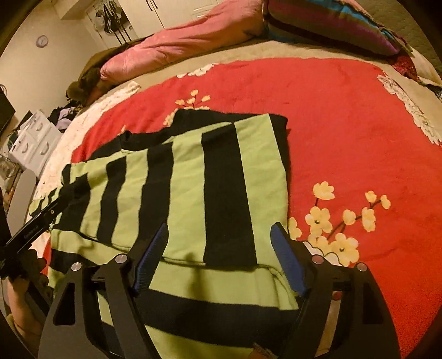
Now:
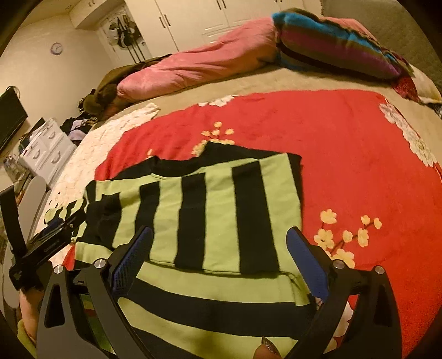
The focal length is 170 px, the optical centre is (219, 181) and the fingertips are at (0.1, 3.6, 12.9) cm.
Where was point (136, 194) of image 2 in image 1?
[103, 172]
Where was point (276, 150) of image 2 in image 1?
[257, 113]
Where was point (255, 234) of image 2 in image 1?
[227, 212]
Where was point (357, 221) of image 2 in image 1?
[361, 198]
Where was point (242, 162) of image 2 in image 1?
[215, 126]
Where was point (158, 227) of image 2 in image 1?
[121, 207]
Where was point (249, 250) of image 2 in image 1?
[218, 233]
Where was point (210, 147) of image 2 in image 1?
[180, 114]
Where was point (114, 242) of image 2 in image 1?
[82, 227]
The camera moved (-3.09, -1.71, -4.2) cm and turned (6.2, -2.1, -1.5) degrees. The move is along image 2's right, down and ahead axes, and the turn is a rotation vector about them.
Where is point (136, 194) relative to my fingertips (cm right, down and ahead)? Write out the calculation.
Match in image 1: (103, 172)
Lens distortion: too large to triangulate
Depth ≈ 28.0 cm
Right of the camera ≈ -15.0 cm
Down from the camera ≈ 2.3 cm
Offset = (right, down, depth) - fingertips = (-15.0, 2.3, 28.0) - (0.1, 3.6, 12.9) = (-15.1, -1.3, 15.1) cm
Between the fingers? no
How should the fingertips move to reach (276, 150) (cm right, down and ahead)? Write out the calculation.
Match in image 1: (257, 113)
Lens distortion: too large to triangulate
Depth ≈ 27.3 cm
Right of the camera ≈ 9.6 cm
Down from the camera ≈ -5.3 cm
Offset = (right, down, depth) - fingertips = (9.6, -5.3, 27.3) - (0.1, 3.6, 12.9) = (9.5, -8.9, 14.4) cm
Between the fingers? no
